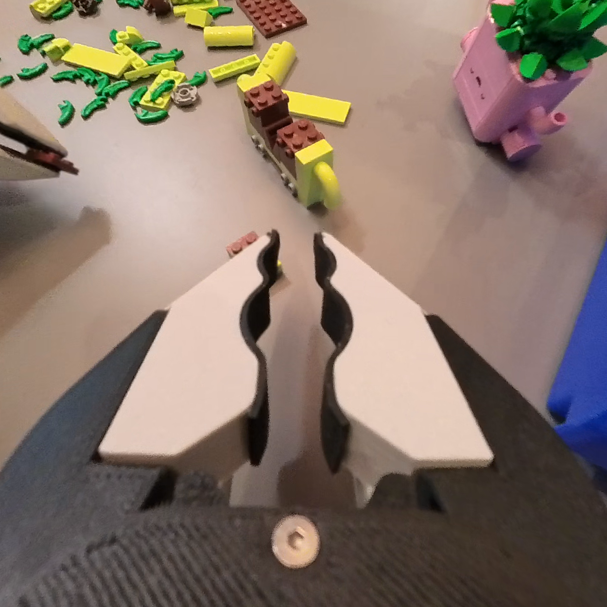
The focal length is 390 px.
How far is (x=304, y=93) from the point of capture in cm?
22.8

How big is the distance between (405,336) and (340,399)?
2.3cm

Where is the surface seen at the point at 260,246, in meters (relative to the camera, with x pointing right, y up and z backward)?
(-0.014, 0.018, -0.119)

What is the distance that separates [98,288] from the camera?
0.603ft

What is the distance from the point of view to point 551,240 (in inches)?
7.25

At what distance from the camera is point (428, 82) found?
0.227 meters

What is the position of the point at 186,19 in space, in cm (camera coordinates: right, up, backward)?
(-8.1, 19.7, -25.2)

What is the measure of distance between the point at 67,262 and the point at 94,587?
0.578ft

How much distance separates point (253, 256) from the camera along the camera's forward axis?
0.375ft

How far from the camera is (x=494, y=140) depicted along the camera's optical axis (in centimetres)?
20.0

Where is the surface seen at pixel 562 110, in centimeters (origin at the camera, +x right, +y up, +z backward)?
(14.6, 11.1, -21.5)

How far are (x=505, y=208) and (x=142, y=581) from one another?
203mm

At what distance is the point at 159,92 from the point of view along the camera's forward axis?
0.222 metres

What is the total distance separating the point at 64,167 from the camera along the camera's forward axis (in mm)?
182

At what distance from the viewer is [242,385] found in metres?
0.077
